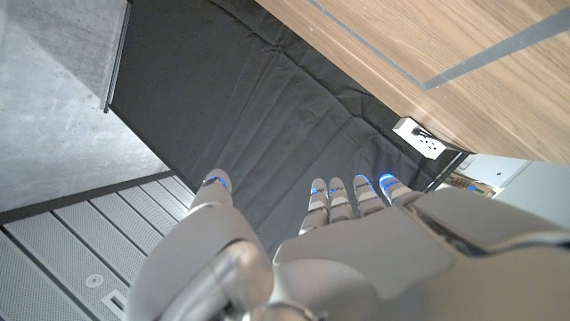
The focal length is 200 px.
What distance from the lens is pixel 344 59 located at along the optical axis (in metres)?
0.582

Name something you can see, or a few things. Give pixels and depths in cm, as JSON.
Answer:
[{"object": "black curtain", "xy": [266, 134], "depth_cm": 90.0}]

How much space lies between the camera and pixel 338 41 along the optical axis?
0.509 metres

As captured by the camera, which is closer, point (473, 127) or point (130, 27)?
point (473, 127)

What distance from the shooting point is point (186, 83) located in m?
0.976

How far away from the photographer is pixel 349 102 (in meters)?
0.768

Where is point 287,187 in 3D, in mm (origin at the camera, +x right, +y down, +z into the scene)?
(6, 72, 893)

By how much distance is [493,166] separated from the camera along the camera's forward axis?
1.312m

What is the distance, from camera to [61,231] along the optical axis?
119.0 centimetres

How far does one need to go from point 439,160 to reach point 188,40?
3.826ft

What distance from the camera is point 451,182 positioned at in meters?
1.528

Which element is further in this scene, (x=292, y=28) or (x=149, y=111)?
(x=149, y=111)

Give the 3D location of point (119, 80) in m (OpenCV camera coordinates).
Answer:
(-0.944, -0.468, 1.121)

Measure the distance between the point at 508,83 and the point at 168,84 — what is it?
1.205 metres

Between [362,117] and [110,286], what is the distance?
5.165 feet

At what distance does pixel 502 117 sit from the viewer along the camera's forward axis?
0.315 meters

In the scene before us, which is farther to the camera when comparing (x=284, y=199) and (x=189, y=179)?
(x=189, y=179)

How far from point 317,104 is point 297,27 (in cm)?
26.4
